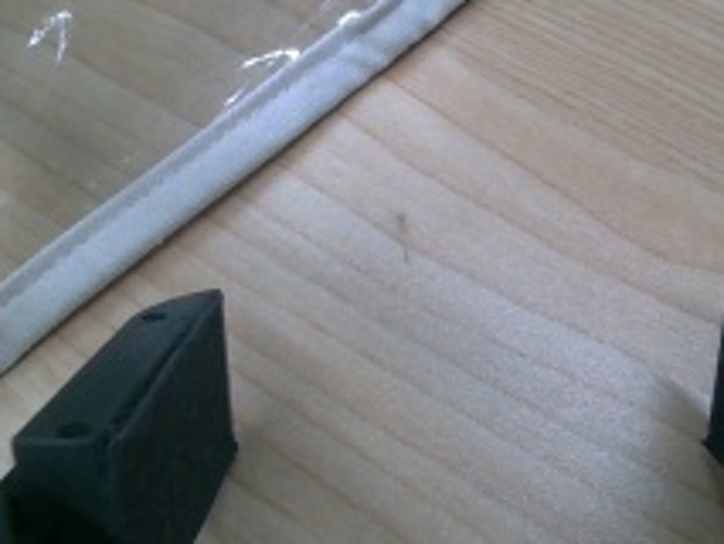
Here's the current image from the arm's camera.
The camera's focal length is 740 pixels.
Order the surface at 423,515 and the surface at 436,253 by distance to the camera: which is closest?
the surface at 423,515
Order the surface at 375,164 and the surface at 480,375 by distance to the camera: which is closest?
the surface at 480,375
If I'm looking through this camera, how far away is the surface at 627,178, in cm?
12.8 centimetres
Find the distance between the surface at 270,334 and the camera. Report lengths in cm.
11.6 centimetres
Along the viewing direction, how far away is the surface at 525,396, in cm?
10.9 centimetres
